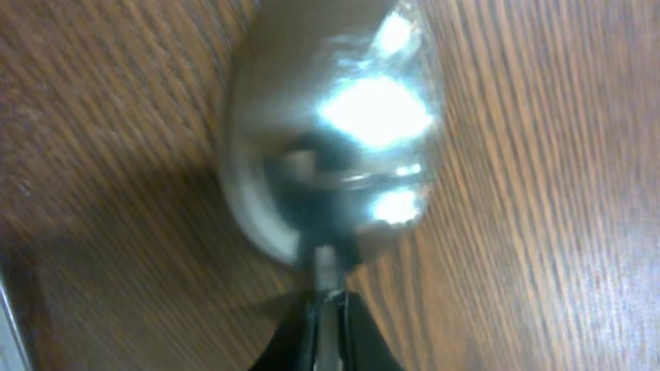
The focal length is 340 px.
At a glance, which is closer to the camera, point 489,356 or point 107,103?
point 107,103

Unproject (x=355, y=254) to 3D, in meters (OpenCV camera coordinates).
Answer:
(0.007, 0.018, 0.088)

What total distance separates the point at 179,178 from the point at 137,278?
0.034m

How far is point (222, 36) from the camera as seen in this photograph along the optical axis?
0.071m

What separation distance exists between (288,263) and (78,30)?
7.2 cm

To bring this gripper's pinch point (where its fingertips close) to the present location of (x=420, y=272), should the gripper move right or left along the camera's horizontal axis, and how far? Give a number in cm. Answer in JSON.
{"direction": "right", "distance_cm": 2.6}

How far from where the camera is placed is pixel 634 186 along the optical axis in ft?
0.277

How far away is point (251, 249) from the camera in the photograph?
89mm

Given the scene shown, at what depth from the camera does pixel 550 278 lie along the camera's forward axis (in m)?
0.094

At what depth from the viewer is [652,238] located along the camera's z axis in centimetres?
9.0

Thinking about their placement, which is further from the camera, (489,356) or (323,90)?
(489,356)

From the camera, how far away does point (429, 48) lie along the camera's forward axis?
0.072 m

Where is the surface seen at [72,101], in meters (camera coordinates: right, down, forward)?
(-0.058, -0.019, 0.075)

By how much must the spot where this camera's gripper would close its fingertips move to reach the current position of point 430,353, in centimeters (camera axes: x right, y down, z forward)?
(3.2, 1.8, 0.8)

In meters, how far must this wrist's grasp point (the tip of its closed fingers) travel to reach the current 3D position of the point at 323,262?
0.016

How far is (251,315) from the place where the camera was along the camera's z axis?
9.7 centimetres

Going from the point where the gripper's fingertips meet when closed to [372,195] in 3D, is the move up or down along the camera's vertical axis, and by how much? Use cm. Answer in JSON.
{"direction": "up", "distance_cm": 3.2}

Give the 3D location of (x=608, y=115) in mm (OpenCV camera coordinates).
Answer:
(66, -16, 78)

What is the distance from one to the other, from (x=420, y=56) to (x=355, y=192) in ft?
0.111

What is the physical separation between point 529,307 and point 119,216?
11.7 cm

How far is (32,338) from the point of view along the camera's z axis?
0.099 m

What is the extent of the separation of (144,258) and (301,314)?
4.7 centimetres

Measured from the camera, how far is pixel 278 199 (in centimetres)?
8.2

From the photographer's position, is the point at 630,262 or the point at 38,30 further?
the point at 630,262
